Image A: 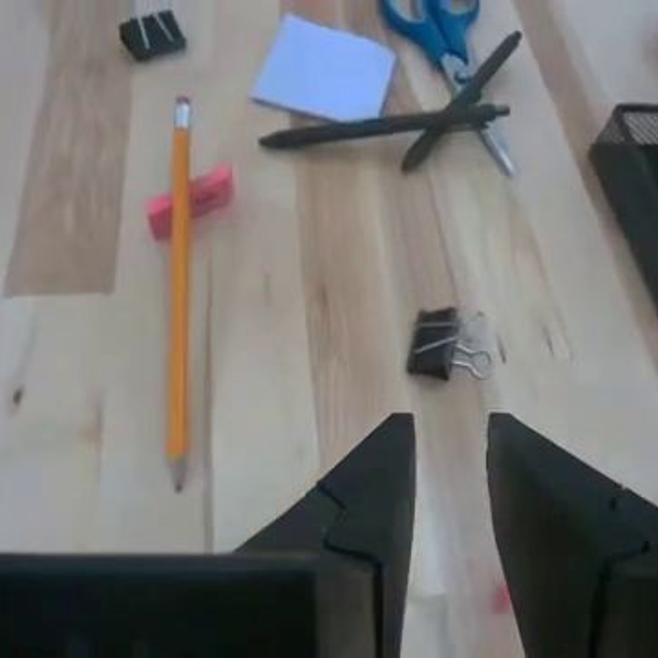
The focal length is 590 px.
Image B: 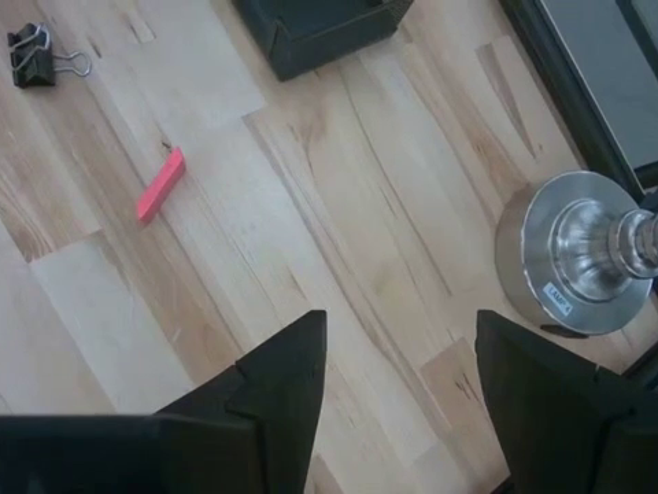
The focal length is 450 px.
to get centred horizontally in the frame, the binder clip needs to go right.
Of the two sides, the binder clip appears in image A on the right.
